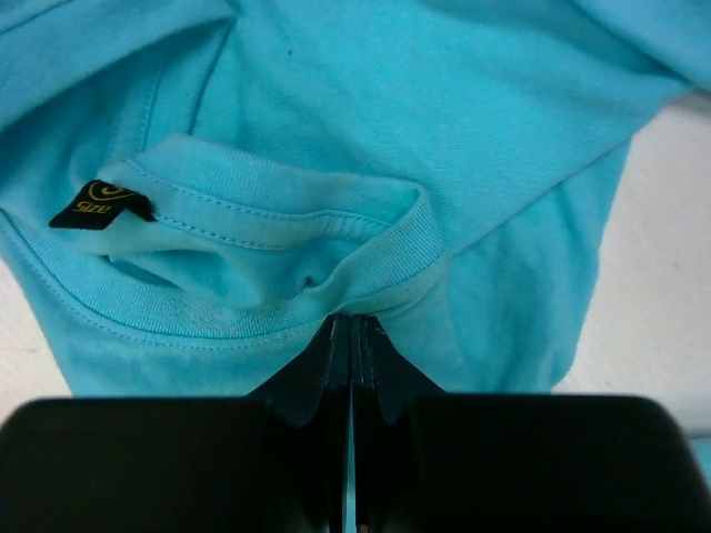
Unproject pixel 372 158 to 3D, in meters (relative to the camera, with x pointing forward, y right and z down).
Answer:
(0.137, 0.007, -0.033)

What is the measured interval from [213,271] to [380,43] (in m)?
0.09

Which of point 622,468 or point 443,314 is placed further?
point 443,314

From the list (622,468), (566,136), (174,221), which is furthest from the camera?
(566,136)

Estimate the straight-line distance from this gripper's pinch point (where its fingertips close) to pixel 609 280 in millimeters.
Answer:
91

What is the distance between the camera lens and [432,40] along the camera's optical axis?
131mm

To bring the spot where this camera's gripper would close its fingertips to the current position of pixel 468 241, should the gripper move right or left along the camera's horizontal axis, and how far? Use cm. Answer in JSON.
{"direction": "right", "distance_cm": 3.8}

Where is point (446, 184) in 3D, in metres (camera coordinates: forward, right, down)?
(0.138, 0.030, -0.025)

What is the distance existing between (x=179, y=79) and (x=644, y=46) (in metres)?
0.14

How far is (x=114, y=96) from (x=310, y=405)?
117 millimetres

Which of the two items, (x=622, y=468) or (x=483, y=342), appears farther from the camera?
(x=483, y=342)

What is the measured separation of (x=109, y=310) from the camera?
0.464 feet

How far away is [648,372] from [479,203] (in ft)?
0.30

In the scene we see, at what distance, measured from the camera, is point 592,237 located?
0.470ft

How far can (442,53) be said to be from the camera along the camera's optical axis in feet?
0.43

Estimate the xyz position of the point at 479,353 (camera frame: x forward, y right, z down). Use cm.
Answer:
(15.3, 4.5, 3.1)

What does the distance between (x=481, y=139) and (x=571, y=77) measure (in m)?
0.03

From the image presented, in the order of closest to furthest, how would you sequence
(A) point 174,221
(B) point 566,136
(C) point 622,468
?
(C) point 622,468 < (A) point 174,221 < (B) point 566,136

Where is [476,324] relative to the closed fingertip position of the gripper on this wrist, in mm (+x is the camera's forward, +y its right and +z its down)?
(2, 43, 0)

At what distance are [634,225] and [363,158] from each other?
9.4cm

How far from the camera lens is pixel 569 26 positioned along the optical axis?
0.424 feet

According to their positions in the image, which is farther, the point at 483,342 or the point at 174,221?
the point at 483,342

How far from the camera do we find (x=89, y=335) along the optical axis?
14.3cm

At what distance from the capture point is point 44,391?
167 mm

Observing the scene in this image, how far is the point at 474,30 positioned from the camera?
12.9cm

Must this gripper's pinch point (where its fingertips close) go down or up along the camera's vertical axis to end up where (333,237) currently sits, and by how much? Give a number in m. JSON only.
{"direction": "up", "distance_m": 0.029}

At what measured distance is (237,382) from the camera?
0.483 feet
